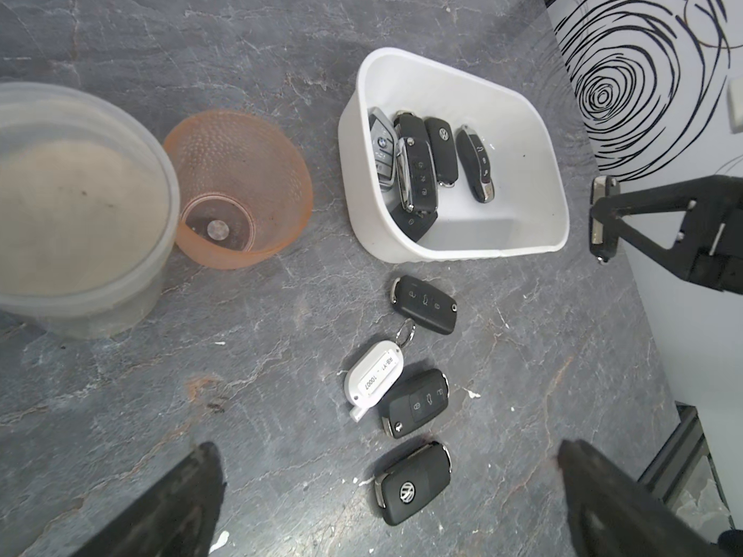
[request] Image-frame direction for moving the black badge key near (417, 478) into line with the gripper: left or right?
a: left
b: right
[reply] a
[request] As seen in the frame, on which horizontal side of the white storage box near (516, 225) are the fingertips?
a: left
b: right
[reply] a
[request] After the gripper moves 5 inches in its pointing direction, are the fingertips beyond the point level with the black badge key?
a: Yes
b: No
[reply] a
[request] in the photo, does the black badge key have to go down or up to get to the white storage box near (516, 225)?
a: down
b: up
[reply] b
